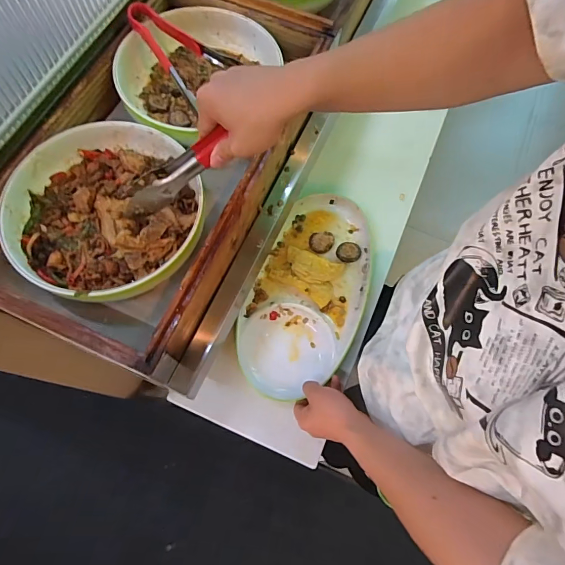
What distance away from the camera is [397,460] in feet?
1.432

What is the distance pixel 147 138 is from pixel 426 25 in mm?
365

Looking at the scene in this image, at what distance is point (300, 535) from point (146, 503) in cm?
53.3

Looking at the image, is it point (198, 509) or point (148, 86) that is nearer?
point (148, 86)

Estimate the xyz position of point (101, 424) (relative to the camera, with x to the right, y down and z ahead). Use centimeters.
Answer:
(-60.0, 47.2, 125.9)

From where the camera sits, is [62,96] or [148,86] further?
[148,86]

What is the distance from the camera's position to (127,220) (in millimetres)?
478

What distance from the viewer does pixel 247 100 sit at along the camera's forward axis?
1.164ft

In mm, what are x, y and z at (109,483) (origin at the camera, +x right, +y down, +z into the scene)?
(-537, 622, 1173)

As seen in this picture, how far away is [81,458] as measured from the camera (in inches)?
46.53

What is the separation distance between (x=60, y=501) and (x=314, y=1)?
1.383m

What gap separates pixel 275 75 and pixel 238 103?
0.042m

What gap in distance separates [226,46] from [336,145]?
0.260 metres

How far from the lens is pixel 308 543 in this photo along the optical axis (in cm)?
131.8

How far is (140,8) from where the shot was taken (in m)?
0.566

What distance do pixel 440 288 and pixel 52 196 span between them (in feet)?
1.624

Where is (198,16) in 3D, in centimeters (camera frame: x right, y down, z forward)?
(-13.1, -41.6, 60.9)

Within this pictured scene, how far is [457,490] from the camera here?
376mm

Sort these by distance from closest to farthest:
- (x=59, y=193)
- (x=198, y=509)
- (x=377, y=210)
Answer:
(x=59, y=193), (x=377, y=210), (x=198, y=509)

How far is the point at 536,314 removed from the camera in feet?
0.848

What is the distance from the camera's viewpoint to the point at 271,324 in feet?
2.051

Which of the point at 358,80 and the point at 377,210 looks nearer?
the point at 358,80

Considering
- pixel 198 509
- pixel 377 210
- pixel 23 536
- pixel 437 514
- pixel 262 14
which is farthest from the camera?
pixel 198 509
